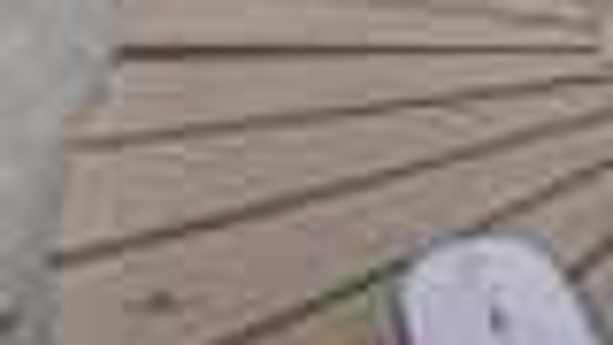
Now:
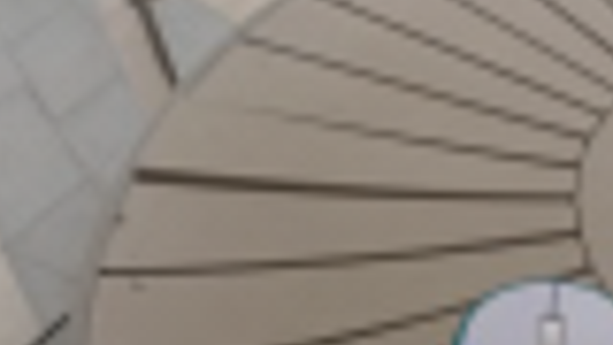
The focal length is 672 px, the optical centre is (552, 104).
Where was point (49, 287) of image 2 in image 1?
[1, 279]
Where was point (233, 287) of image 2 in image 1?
[228, 144]
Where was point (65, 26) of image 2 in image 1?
[13, 23]
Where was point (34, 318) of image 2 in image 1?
out of view
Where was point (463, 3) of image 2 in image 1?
out of view
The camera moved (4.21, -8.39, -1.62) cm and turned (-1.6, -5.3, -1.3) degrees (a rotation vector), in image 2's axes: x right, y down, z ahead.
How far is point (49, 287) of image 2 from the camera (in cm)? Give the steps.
In image 1: (1, 279)
Lens distortion: too large to triangulate
Depth ≈ 106.9 cm
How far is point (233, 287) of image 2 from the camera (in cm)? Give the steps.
In image 1: (228, 144)
Lens distortion: too large to triangulate
Depth ≈ 30.0 cm
